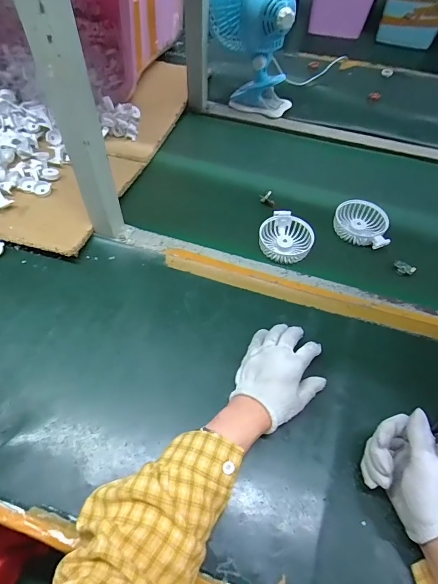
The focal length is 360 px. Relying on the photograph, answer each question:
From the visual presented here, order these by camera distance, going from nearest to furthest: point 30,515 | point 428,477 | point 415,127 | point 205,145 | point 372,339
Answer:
1. point 428,477
2. point 30,515
3. point 372,339
4. point 415,127
5. point 205,145

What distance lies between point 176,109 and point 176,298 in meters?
0.461

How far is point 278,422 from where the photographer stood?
0.414 metres

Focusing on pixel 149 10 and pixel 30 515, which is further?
pixel 149 10

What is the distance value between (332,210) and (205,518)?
495mm

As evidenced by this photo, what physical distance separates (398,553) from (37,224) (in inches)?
25.87

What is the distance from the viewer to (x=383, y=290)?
2.013 ft

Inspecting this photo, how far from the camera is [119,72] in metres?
0.779

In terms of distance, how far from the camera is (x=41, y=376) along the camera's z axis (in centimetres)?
47.8

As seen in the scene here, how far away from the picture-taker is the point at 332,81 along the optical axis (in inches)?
34.00

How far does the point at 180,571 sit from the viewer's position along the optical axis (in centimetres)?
32.0

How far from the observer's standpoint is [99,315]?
0.529 meters

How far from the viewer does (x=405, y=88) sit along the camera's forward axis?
78.4cm

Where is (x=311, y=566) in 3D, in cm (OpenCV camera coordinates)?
(9.5, 28.4, 37.0)

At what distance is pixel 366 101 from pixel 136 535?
0.926 metres

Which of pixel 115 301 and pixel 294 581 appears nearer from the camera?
pixel 294 581

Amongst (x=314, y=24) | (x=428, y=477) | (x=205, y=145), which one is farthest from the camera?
(x=314, y=24)

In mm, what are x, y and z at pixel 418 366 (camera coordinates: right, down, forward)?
(274, 103, 491)

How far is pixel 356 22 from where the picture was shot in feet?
5.738

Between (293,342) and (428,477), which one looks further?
(293,342)

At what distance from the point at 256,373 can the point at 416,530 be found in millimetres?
220

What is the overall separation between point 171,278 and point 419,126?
581mm

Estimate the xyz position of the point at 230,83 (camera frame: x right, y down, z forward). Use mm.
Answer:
(29, -515, 884)
